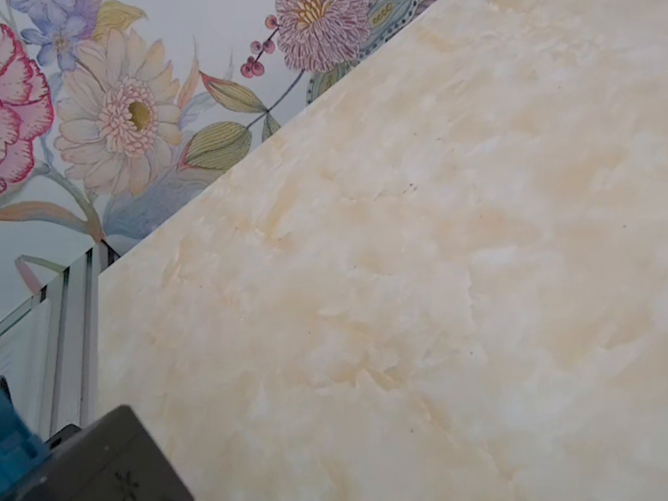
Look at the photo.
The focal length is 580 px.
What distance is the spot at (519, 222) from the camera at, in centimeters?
30.1 cm
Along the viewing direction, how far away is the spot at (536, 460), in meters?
0.217 m
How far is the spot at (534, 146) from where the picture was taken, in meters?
0.331 m
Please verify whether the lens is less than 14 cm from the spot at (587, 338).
no
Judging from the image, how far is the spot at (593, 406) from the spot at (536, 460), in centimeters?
3.0 cm
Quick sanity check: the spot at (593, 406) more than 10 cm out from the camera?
yes
